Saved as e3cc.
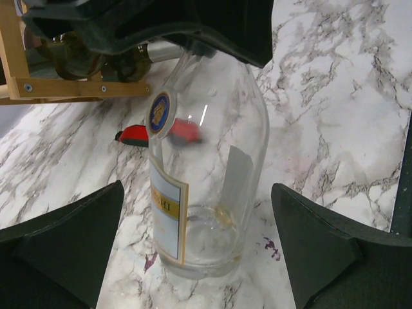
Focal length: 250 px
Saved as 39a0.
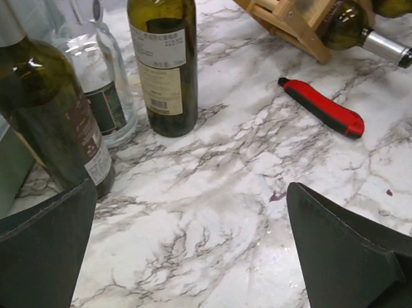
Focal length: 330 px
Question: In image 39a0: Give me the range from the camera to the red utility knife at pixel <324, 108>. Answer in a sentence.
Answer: I'd estimate 48.4 centimeters.

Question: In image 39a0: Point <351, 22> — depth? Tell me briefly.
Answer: Roughly 47.6 centimeters.

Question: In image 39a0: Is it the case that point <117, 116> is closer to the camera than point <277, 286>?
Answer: No.

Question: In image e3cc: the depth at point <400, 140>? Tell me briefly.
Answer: 26.3 centimeters from the camera.

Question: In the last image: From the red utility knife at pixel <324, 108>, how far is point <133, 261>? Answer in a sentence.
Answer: They're about 34.1 centimeters apart.

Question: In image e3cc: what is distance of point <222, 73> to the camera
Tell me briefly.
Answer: Close to 16.9 centimeters.

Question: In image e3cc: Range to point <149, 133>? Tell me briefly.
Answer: Looks like 17.0 centimeters.

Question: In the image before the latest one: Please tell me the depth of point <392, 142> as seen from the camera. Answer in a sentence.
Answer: I'd estimate 26.5 centimeters.

